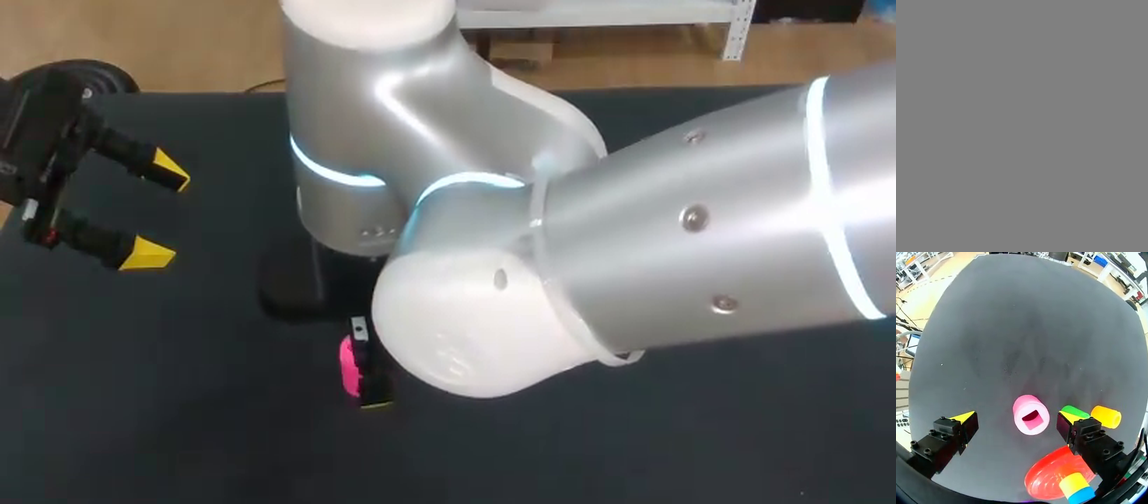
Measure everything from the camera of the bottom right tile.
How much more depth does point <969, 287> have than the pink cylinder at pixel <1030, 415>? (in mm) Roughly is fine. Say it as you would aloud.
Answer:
fifty-six millimetres
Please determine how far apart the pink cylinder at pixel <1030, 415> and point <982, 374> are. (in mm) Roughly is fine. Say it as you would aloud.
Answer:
eighty-nine millimetres
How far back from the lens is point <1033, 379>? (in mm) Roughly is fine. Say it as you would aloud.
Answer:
one hundred fifty-three millimetres
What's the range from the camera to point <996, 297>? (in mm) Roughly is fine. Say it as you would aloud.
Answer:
one hundred sixty millimetres
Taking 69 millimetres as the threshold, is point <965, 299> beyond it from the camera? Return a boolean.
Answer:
true
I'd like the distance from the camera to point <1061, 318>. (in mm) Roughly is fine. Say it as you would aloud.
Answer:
one hundred sixty-two millimetres
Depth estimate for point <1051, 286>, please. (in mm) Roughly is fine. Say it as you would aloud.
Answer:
one hundred sixty-seven millimetres
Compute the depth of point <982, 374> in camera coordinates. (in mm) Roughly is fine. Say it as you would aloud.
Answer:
one hundred fifty-one millimetres
